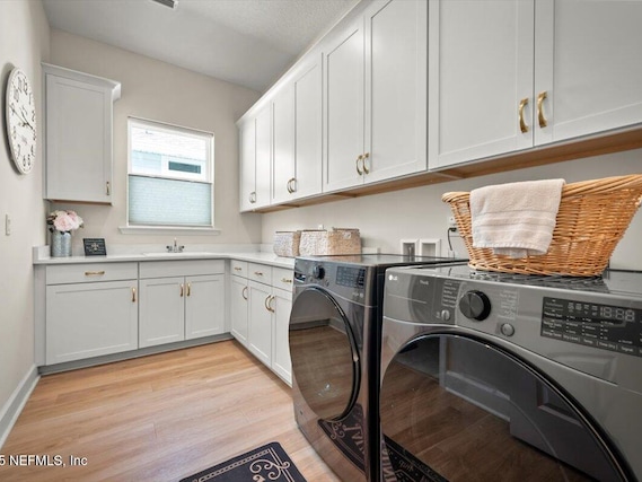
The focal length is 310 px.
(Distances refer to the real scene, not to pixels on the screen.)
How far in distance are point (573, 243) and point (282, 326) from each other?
5.37ft

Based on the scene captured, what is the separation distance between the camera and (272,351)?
2.18 metres

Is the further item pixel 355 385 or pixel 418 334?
pixel 355 385

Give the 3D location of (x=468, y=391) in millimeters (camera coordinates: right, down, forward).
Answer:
(352, 357, 733)

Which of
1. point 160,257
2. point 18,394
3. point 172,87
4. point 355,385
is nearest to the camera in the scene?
point 355,385

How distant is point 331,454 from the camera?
1.37 m

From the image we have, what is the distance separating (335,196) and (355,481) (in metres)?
1.77

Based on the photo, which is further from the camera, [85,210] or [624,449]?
[85,210]

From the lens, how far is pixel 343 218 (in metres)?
2.51

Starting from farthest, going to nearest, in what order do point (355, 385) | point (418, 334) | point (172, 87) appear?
point (172, 87), point (355, 385), point (418, 334)

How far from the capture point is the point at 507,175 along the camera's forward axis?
4.86 feet

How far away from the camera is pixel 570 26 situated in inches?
39.9

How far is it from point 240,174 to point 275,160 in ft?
3.26

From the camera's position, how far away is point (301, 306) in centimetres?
153

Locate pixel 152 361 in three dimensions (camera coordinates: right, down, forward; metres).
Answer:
(-1.40, 1.00, 2.58)

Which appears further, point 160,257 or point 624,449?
point 160,257

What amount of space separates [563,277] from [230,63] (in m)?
3.52

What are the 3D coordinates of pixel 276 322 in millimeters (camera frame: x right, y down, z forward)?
(-300, 553, 2113)

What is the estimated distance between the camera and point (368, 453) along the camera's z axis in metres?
1.12

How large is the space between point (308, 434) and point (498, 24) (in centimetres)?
199

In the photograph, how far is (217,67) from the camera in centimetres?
333

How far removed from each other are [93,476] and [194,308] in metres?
1.60

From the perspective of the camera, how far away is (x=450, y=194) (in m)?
1.01
